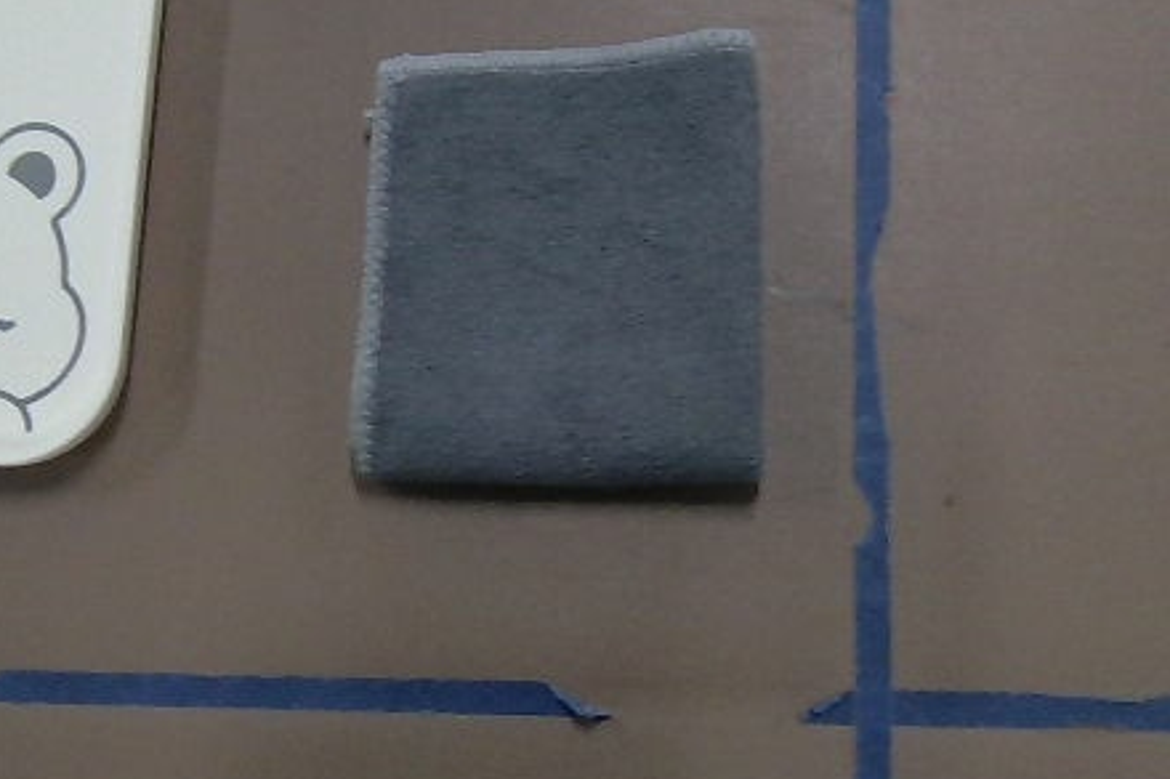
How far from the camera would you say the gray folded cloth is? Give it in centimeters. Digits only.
36
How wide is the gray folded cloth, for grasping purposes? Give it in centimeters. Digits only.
11
